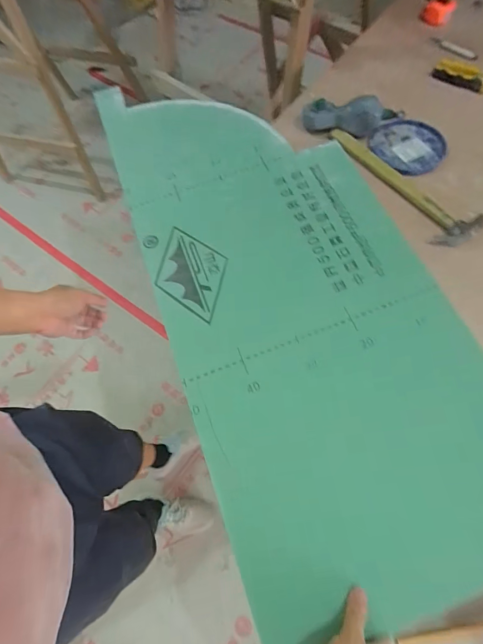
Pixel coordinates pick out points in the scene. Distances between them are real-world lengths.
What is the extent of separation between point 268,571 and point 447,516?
0.273m

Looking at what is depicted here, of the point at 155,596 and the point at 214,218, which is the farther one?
the point at 155,596

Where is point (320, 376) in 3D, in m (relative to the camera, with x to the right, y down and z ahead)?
(0.136, 0.096, 0.543)

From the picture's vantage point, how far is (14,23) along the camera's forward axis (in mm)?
1155

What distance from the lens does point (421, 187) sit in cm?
66.5

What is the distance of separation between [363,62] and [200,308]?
0.781 metres

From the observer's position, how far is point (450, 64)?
0.815 meters

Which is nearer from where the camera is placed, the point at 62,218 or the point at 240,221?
the point at 240,221

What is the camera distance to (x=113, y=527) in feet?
2.073

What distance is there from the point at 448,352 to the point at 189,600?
1.119 metres

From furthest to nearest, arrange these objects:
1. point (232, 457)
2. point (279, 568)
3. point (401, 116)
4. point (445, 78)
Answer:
1. point (445, 78)
2. point (401, 116)
3. point (232, 457)
4. point (279, 568)

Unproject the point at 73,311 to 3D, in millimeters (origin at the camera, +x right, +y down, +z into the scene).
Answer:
(-251, -13, 500)

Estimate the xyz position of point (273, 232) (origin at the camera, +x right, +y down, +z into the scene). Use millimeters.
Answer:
(64, -172, 648)

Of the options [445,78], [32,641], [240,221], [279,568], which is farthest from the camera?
[445,78]

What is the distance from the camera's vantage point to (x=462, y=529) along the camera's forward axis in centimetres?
43.3

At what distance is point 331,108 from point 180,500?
1.229 m

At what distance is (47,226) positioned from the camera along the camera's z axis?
165.6cm

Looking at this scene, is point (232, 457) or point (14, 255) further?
point (14, 255)

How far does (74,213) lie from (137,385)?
0.951m

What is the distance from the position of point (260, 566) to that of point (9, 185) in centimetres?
209.8

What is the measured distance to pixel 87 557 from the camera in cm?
47.5

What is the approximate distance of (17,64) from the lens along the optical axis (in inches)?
50.91

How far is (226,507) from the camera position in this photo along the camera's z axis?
0.499 m
